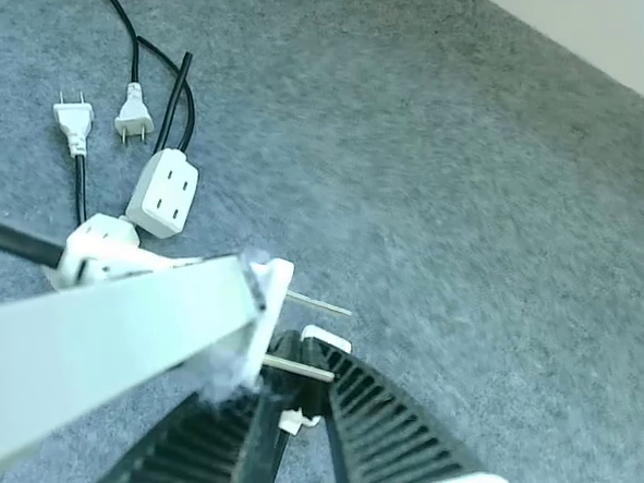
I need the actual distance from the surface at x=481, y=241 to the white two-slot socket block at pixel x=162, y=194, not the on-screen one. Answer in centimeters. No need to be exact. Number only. 21
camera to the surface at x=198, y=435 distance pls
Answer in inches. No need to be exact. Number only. 4
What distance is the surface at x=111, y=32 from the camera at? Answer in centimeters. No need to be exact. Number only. 39
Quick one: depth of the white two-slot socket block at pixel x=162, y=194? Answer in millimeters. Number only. 303
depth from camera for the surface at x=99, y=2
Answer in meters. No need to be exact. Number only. 0.40
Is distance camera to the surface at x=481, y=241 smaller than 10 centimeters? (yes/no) no
